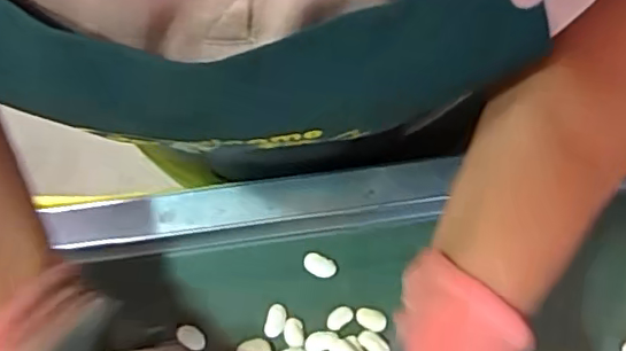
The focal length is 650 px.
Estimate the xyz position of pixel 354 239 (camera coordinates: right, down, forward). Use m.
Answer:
(0.029, 0.042, 0.433)

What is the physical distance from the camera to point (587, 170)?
278 mm

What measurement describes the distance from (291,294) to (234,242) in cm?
5.0

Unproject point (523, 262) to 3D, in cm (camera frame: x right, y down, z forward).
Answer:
(8.8, 3.6, 26.8)

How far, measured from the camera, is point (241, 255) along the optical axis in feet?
1.430

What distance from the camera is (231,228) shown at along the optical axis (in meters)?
0.439

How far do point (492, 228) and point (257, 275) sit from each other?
201mm

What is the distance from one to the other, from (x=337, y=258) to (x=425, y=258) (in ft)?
0.515

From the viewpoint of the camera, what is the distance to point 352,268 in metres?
0.430

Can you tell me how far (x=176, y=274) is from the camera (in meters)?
0.434

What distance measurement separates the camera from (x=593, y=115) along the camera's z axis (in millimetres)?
277

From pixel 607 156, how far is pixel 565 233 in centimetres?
3.9

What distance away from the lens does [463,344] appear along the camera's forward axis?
0.801 feet

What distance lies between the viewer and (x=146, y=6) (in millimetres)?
221

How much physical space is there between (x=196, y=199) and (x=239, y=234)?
1.51 inches

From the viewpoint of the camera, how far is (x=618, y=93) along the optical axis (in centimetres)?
27.6

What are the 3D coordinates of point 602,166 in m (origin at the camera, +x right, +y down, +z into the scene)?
(0.128, -0.004, 0.278)
